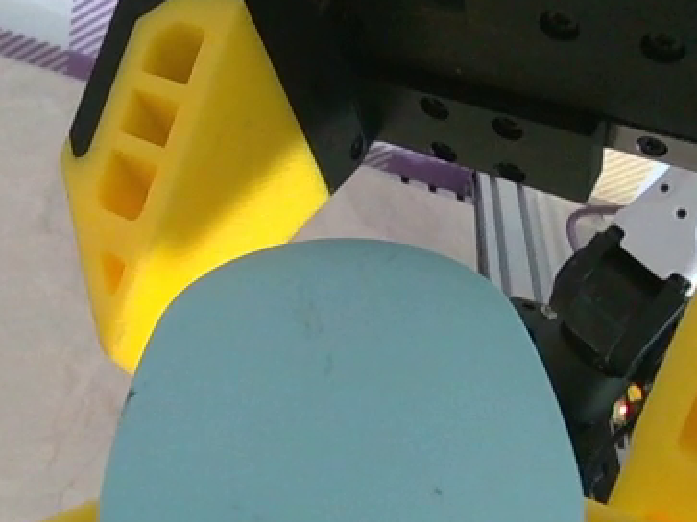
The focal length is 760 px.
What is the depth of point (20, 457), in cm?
40.7
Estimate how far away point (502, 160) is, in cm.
15.8
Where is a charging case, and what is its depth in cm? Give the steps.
Position in the image: (346, 474)
Edge pixels: (106, 471), (576, 471)
Size in the image = 576 - 106 = 470 px
Actual size ≈ 4.2 cm
Depth = focal length × actual size / size in the image = 760 × 4.2 / 470 = 6.8 cm
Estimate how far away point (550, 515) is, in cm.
6.3
